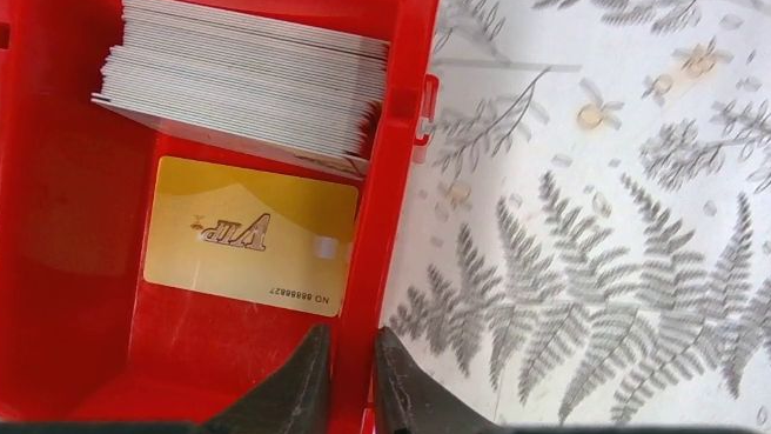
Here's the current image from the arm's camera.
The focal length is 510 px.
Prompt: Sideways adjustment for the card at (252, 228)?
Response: left: 42 millimeters

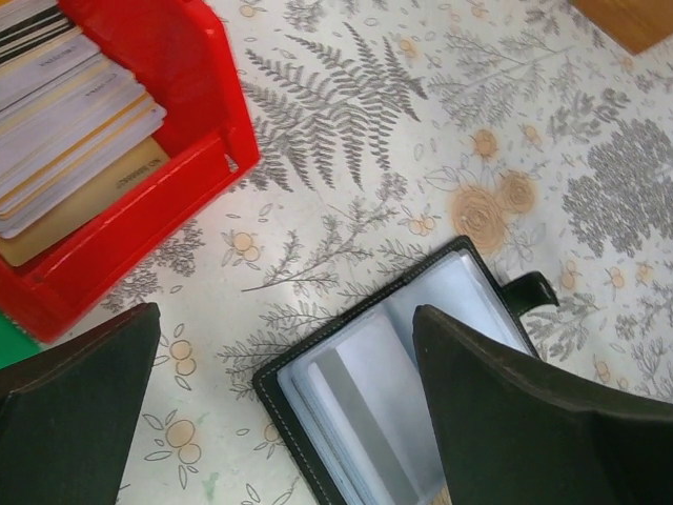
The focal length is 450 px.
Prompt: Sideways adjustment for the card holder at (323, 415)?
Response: right: 16 millimeters

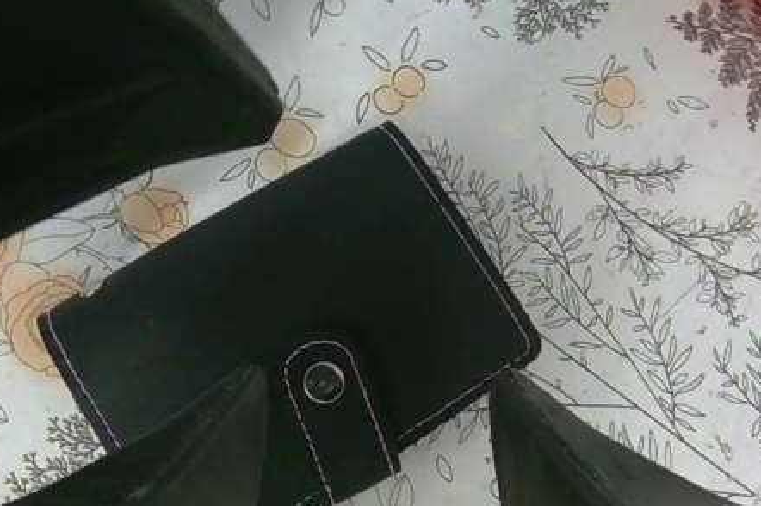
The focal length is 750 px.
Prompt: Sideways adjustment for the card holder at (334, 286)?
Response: left: 11 millimeters

